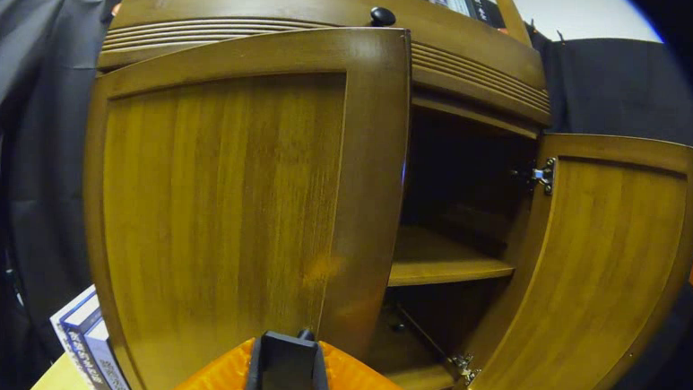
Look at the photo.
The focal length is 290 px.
distance between the shoe cabinet at [342, 1] and the spot at [442, 258]:
38 centimeters
camera-to-shoe cabinet at [342, 1] distance:
23 centimeters
the spot at [442, 258]-the spot at [269, 152] closer to camera:
The spot at [269, 152]
distance to the spot at [454, 111] minus distance to the spot at [300, 314]:
11 centimeters
the spot at [203, 233] camera distance:
17 centimeters
less depth (the spot at [415, 108] vs the spot at [278, 218]):
The spot at [278, 218]
